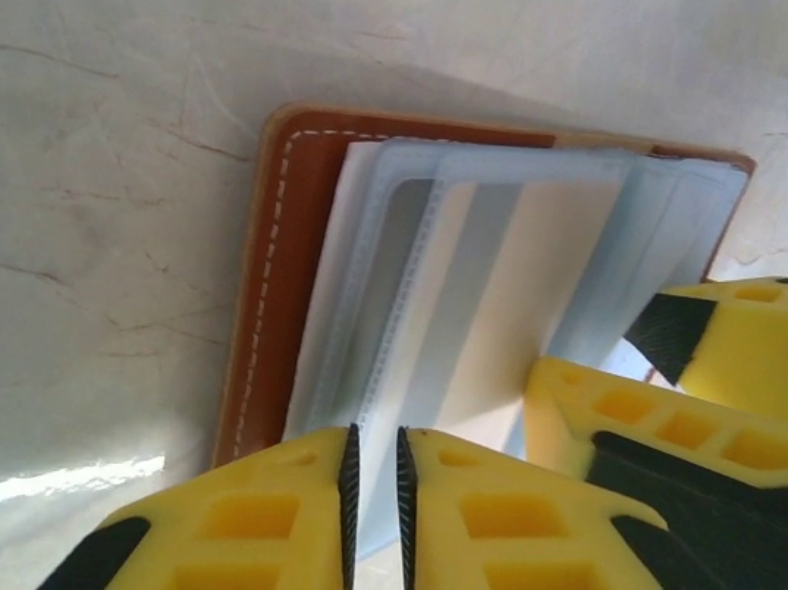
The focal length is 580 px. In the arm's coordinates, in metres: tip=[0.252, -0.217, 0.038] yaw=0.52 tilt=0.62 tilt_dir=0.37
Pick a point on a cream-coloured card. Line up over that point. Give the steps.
Cream-coloured card: at (530, 282)
Going straight down, the gripper lands at: (339, 412)
Gap right in the picture ≈ 0.047 m
Gap up in the picture ≈ 0.009 m
Picture right, in the arm's axes = (cos(yaw), sin(yaw)) = (cos(0.52), sin(0.52)) = (0.868, 0.497)
Picture up, in the arm's axes = (-sin(yaw), cos(yaw)) = (-0.497, 0.868)
Move = gap right × picture right + gap up × picture up = 0.047 × (0.868, 0.497) + 0.009 × (-0.497, 0.868) = (0.036, 0.031) m
Goal = tip + move = (0.252, -0.217) + (0.036, 0.031) = (0.288, -0.186) m
Distance to move = √(0.036² + 0.031²) = 0.048 m
Lined up already (within 0.02 m)? 0.048 ≥ 0.02, so no
